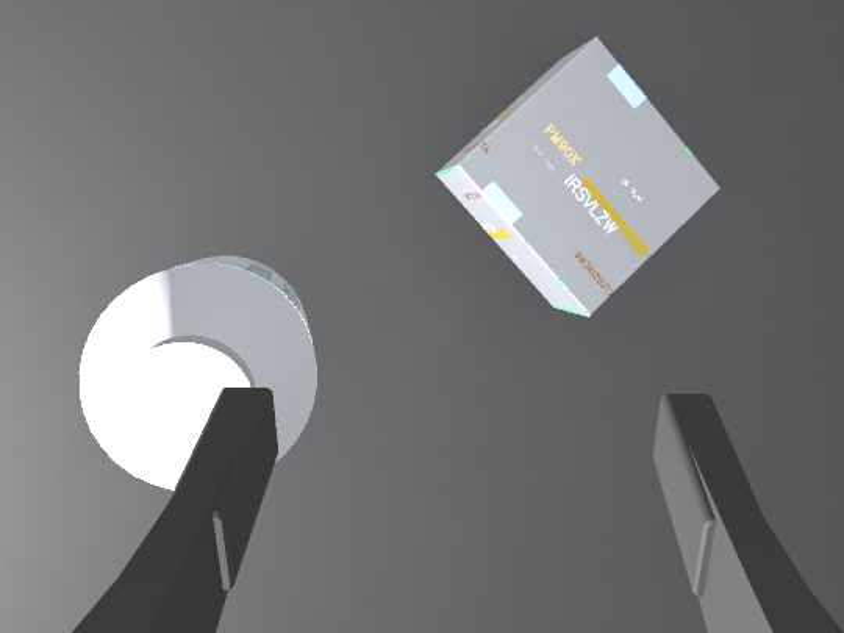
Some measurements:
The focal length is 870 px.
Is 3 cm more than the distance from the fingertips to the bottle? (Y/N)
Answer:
N.
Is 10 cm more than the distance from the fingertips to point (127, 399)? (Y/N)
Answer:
Y.
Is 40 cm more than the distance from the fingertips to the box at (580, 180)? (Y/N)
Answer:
Y.
